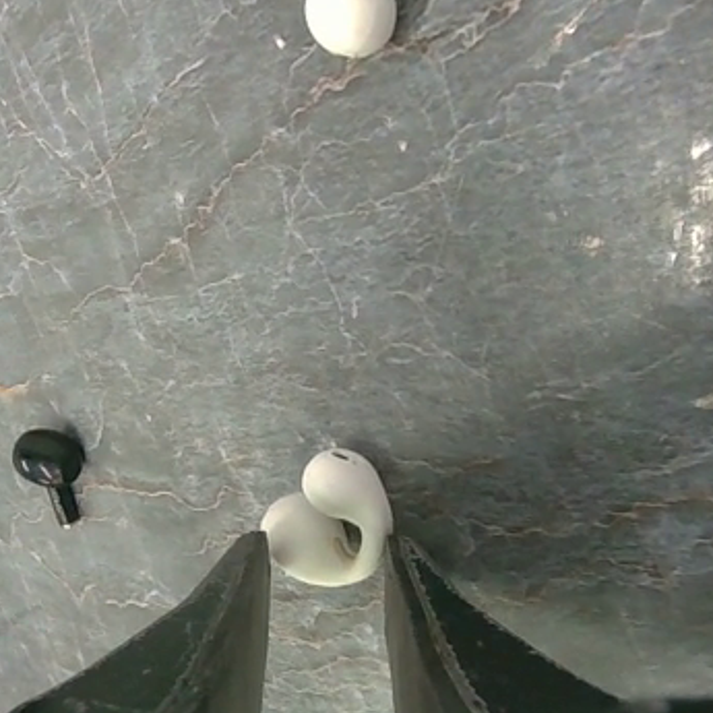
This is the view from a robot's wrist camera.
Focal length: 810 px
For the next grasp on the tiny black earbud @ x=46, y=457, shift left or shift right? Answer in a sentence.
Pretty sure it's left.
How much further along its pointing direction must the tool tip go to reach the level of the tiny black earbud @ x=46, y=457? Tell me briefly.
Looks like 5.5 centimeters.
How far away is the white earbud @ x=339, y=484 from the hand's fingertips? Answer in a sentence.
The gap is 1.3 centimeters.
